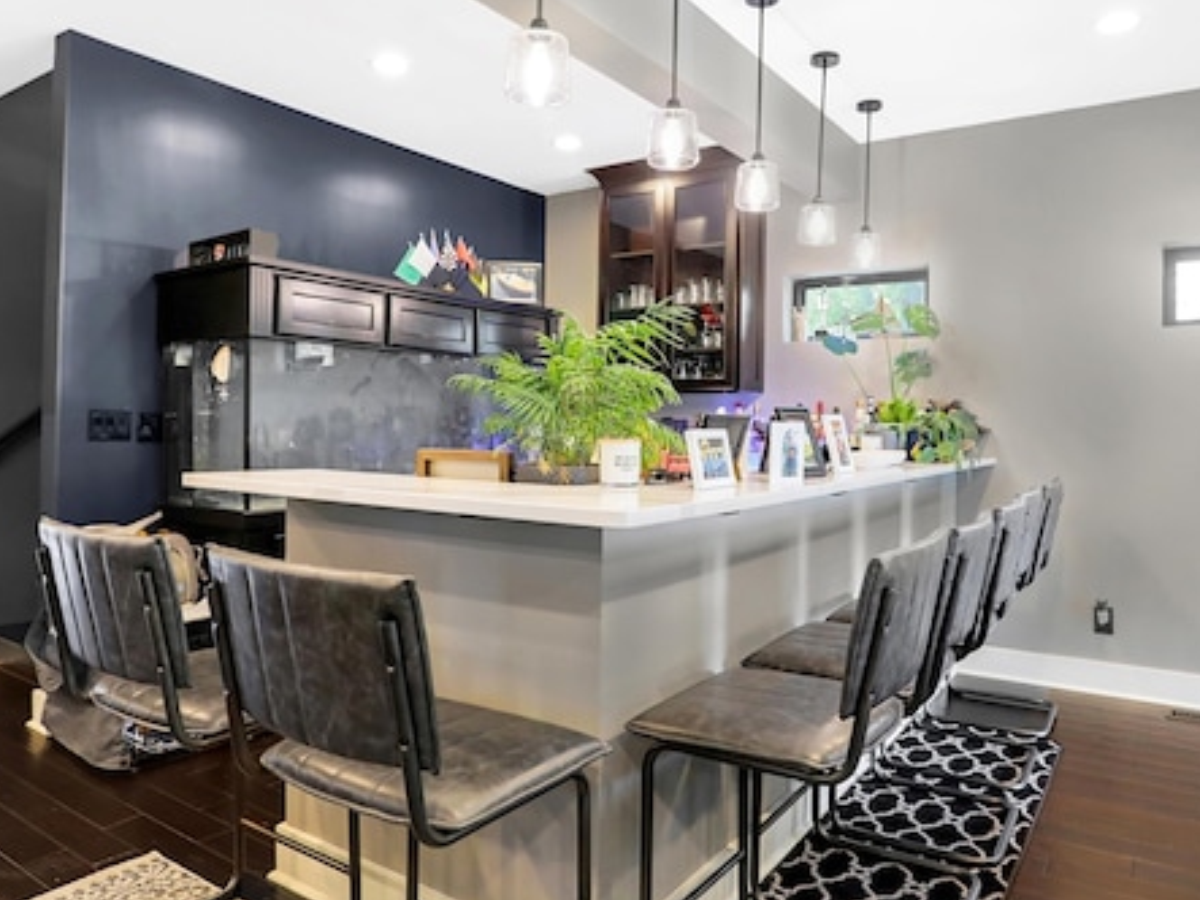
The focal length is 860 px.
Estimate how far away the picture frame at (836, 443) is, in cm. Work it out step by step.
Opposite edges: (832, 412), (843, 472)
True span ≈ 20.3 cm
Span in the image = √((843 - 832)² + (472 - 412)²) = 61 px
Distance from the camera = focal length · true span / span in the image = 860 · 20.3 / 61 = 286.2 cm
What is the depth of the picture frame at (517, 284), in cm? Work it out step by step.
Opposite edges: (484, 279), (543, 279)
True span ≈ 27.7 cm
Span in the image = 543 - 484 = 59 px
Distance from the camera = focal length · true span / span in the image = 860 · 27.7 / 59 = 403.8 cm
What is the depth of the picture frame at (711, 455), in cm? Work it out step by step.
Opposite edges: (710, 428), (710, 489)
True span ≈ 15.1 cm
Span in the image = 489 - 428 = 61 px
Distance from the camera = focal length · true span / span in the image = 860 · 15.1 / 61 = 212.9 cm
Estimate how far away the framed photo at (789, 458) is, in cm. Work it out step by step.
Opposite edges: (790, 419), (786, 487)
True span ≈ 19.6 cm
Span in the image = √((790 - 786)² + (487 - 419)²) = 68 px
Distance from the camera = focal length · true span / span in the image = 860 · 19.6 / 68 = 247.9 cm
